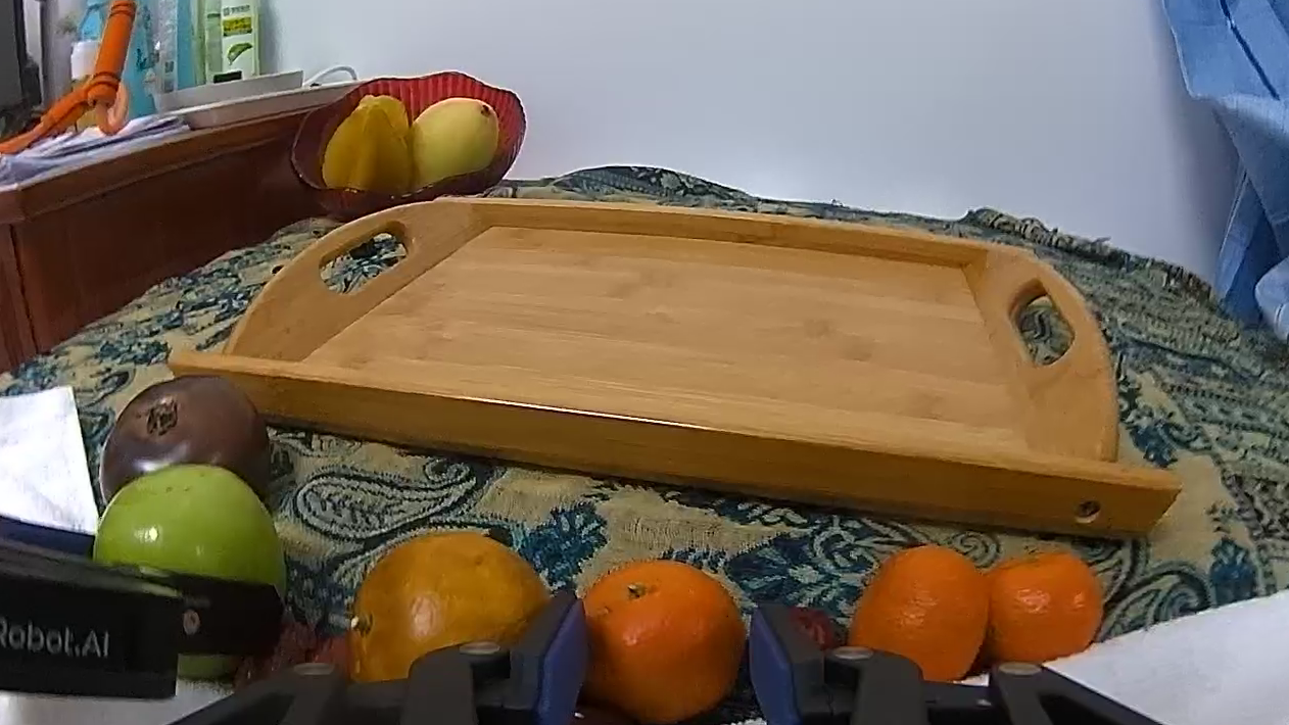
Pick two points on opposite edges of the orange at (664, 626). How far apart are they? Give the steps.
True size ~ 3.4 cm
Opposite edges: (663, 560), (666, 723)
Apparent size = sqrt((666 - 663)**2 + (723 - 560)**2) = 163 px
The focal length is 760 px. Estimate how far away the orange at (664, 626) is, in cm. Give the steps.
Depth = focal length * true size / apparent size = 760 * 3.4 / 163 = 15.9 cm
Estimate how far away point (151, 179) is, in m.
0.498
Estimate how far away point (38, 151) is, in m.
0.548
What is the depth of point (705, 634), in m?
0.147
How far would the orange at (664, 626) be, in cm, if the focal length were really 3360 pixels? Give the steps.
Depth = focal length * true size / apparent size = 3360 * 3.4 / 163 = 70.1 cm
